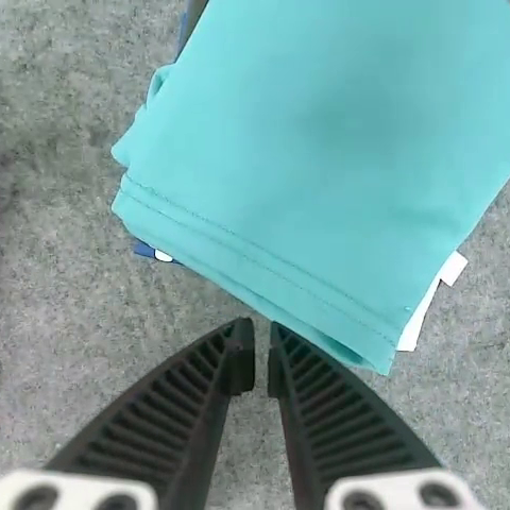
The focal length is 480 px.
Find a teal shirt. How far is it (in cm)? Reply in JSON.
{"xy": [342, 159], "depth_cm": 19.6}
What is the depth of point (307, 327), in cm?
20.0
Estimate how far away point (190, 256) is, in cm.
21.2
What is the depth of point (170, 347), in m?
0.27
